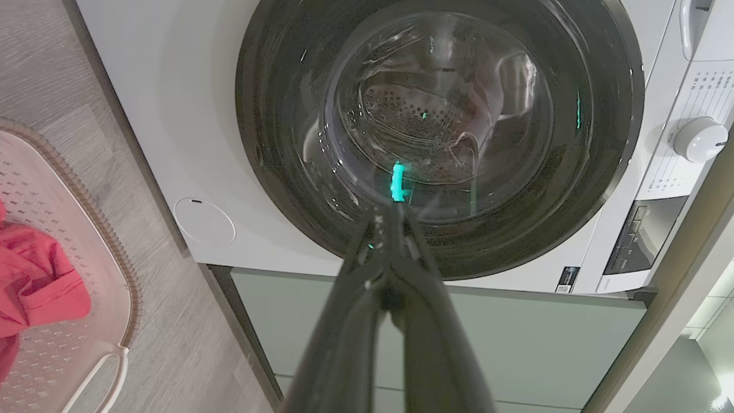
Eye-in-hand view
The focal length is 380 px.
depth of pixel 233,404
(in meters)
1.032
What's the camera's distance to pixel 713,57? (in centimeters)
35.3
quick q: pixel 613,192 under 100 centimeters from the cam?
Yes
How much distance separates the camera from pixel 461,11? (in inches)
14.8
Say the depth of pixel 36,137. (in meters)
0.339
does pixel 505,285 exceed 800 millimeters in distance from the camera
No
